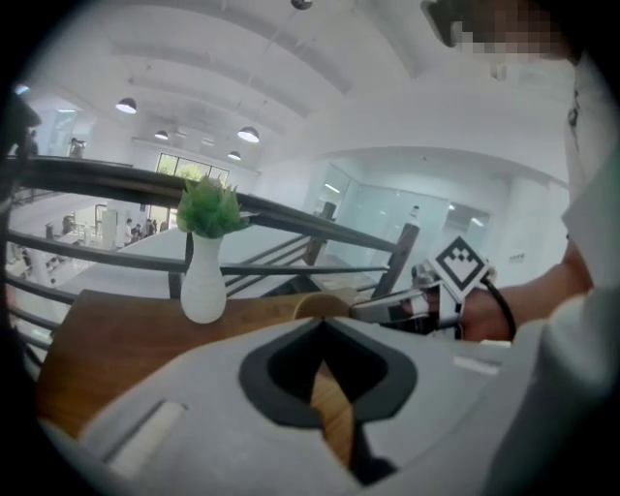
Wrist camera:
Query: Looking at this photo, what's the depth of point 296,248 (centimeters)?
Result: 245.0 centimeters.
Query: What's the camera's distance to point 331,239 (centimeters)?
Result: 68.7 centimeters.
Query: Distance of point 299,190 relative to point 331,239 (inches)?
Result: 129.5 inches.
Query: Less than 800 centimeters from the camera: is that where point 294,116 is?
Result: Yes.
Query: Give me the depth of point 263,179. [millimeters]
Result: 5881 millimeters.
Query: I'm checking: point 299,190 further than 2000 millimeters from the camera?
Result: Yes.
